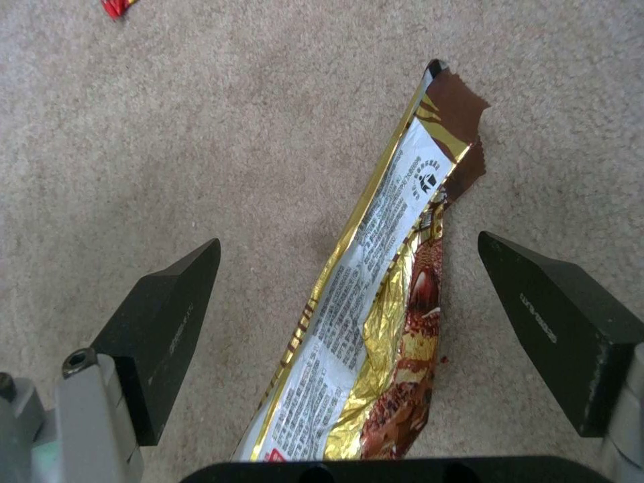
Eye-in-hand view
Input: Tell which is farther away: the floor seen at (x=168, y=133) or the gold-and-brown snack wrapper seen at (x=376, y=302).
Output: floor
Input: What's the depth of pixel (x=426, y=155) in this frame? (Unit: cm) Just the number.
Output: 13.6
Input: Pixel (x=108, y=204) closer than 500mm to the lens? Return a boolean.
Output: True
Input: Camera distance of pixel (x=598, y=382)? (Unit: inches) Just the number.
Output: 3.1
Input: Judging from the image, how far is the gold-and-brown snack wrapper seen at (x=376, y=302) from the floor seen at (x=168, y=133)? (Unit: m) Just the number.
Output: 0.167
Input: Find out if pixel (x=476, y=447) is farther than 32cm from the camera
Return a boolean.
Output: False
